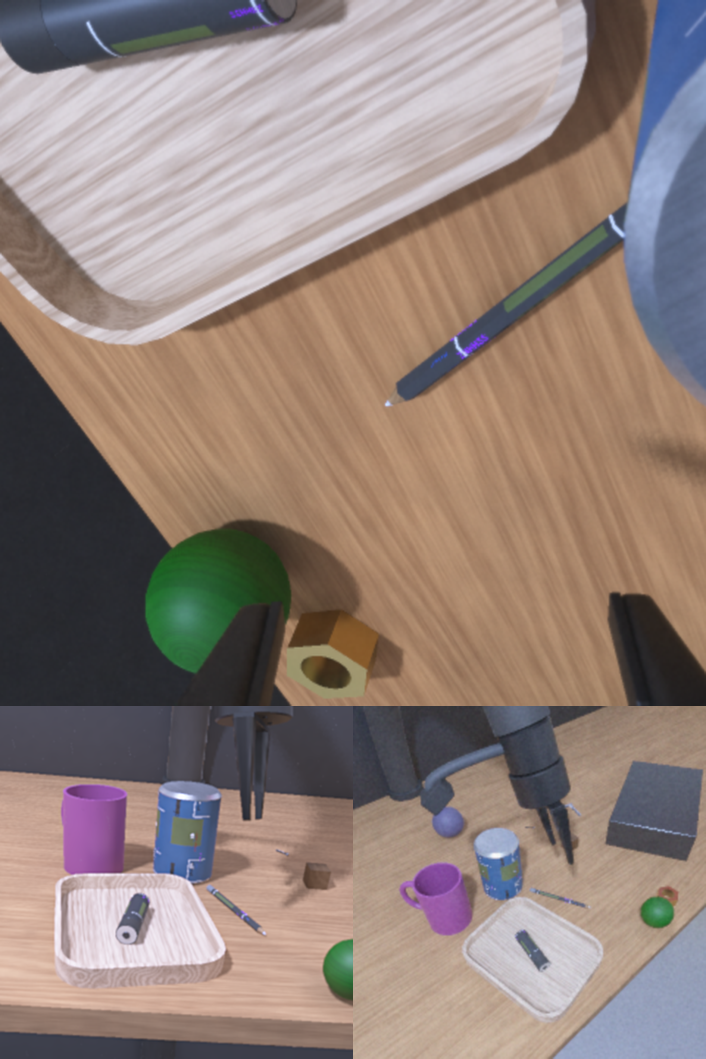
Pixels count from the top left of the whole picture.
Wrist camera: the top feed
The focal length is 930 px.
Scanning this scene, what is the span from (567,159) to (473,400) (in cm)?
8.6

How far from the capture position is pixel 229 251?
0.906 ft

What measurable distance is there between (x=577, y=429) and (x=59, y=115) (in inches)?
6.82

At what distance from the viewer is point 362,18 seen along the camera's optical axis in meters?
0.22

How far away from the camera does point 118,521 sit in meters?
0.82

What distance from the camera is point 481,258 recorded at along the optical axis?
10.05 inches

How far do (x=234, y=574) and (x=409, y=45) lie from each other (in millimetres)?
187

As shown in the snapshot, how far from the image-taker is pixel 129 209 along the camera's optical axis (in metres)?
0.28

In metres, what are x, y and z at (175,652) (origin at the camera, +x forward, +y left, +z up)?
(0.324, 0.059, -0.101)

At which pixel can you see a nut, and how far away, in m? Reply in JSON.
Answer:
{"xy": [335, 643], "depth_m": 0.358}

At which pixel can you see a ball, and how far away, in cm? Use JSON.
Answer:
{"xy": [211, 591], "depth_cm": 31.9}

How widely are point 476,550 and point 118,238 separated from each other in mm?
158

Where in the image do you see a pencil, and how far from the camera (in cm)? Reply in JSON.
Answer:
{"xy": [513, 306], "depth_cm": 25.2}

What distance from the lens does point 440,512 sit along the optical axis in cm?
32.0

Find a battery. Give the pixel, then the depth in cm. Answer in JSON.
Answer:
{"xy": [120, 27], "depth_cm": 22.1}

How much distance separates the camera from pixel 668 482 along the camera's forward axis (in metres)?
0.28

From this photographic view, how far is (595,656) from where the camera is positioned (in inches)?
13.45

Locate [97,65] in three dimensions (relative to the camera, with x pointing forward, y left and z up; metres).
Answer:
(0.253, 0.066, 0.075)
